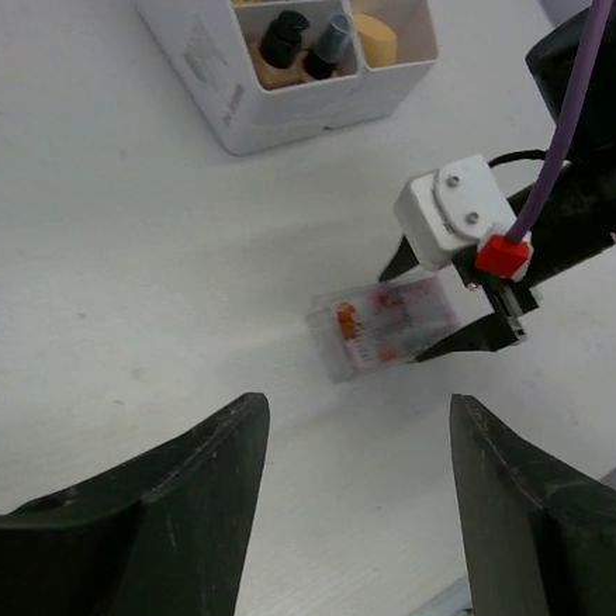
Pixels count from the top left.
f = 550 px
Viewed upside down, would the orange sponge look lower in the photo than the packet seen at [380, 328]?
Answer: yes
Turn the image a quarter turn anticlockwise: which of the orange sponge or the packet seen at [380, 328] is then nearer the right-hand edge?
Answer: the packet
